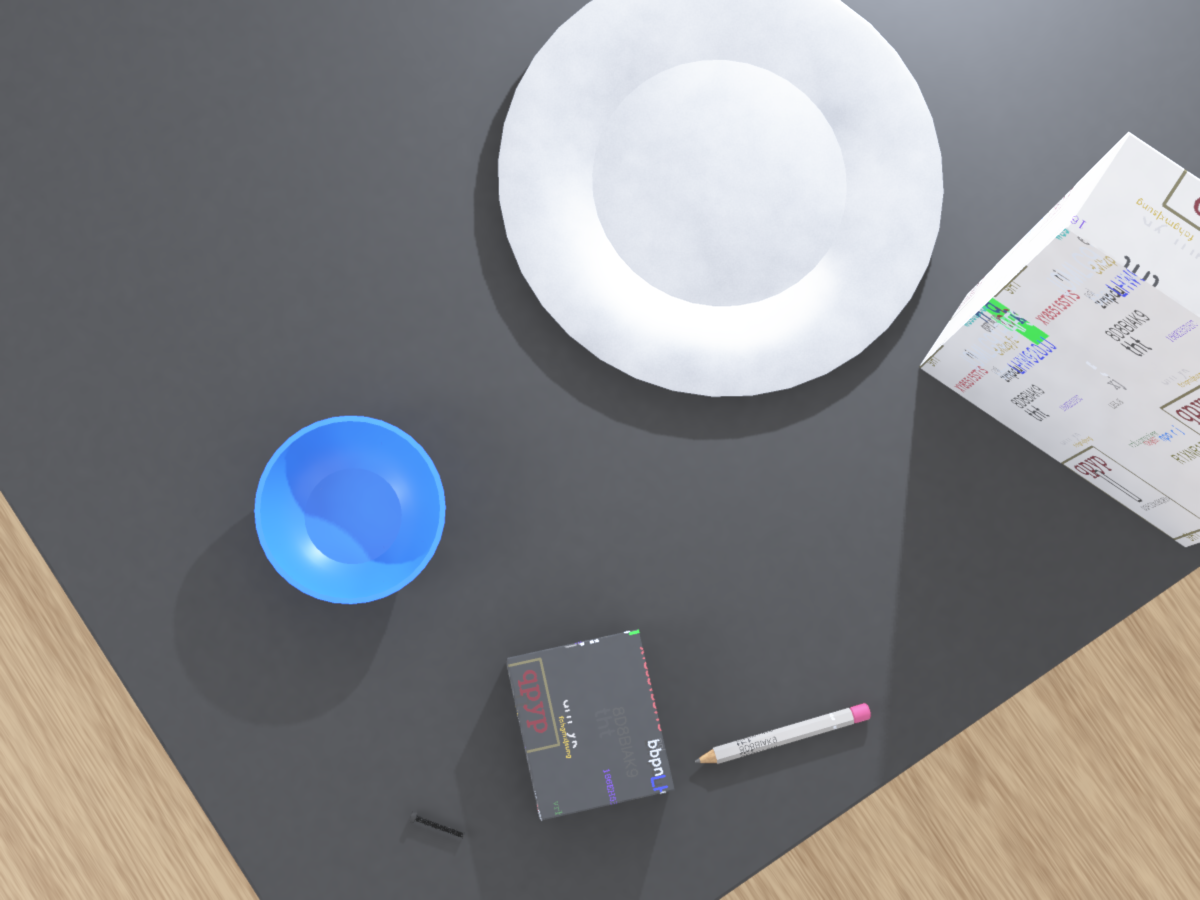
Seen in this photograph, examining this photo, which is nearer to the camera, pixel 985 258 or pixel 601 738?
pixel 601 738

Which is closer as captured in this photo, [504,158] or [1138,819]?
[504,158]

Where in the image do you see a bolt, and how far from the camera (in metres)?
(434,825), 1.172 metres

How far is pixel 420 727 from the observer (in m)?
1.185

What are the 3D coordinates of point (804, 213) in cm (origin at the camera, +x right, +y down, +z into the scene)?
(12.1, -14.0, 124.3)

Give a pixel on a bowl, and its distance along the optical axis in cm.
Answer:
[350,509], 119.8 cm

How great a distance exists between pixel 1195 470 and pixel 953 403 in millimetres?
172

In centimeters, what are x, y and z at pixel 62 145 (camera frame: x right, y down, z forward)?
(-31.5, -17.8, 122.7)

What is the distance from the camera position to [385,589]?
1166mm

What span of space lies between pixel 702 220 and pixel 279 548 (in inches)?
12.33

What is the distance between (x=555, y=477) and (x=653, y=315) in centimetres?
11.1

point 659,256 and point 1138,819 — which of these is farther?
point 1138,819

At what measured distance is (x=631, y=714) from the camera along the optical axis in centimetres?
116.3

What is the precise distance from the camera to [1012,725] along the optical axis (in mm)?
2120

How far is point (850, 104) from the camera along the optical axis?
4.102ft

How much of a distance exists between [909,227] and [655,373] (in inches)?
6.91

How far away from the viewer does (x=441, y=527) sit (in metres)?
1.170

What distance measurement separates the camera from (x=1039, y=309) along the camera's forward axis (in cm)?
103.6

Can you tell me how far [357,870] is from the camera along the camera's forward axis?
1.170 metres
